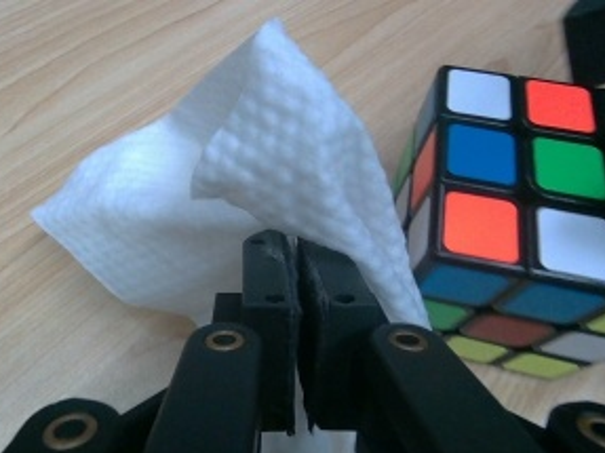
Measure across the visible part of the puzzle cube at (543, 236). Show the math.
True span ≈ 7.9 cm
Endpoints: (543, 81), (543, 376)
Span in the image = 376 − 81 = 295 px
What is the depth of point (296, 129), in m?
0.072
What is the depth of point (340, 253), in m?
0.082
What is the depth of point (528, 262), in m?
0.089
